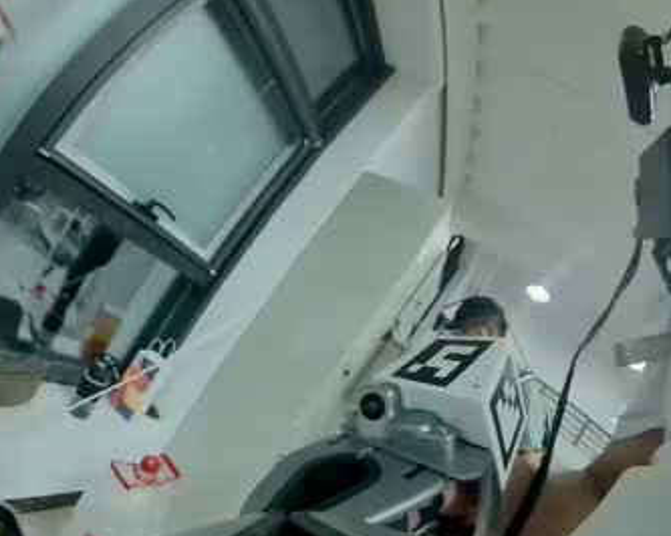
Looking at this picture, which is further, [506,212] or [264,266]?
[506,212]

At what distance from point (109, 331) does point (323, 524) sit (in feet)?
5.00

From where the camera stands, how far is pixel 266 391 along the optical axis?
3.482ft

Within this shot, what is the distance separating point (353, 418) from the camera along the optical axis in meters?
0.18

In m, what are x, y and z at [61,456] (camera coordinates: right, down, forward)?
(-0.903, 0.566, 0.616)

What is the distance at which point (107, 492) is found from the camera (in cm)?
53.3

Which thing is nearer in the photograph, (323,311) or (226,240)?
(323,311)

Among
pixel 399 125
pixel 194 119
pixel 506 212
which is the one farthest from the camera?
pixel 506 212

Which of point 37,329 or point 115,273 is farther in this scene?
point 115,273

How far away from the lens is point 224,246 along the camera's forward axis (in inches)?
52.79

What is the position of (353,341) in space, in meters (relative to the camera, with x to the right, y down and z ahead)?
(0.070, 0.261, 1.087)

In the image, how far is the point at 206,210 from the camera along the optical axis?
4.103ft

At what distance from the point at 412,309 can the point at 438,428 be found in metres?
1.42

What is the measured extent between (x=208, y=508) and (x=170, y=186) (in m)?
1.29

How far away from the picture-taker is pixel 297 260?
1.30 m

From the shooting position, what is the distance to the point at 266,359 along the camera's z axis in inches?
44.18

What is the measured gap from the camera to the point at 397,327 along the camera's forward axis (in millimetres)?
1463

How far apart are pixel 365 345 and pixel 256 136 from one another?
1.00 m

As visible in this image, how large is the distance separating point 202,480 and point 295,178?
1424 millimetres

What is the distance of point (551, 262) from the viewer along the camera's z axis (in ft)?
7.87

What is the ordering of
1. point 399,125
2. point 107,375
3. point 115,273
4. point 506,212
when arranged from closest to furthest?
point 107,375
point 115,273
point 399,125
point 506,212

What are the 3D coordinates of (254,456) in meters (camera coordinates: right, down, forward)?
(-0.289, 0.695, 0.955)

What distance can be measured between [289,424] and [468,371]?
1.00 m
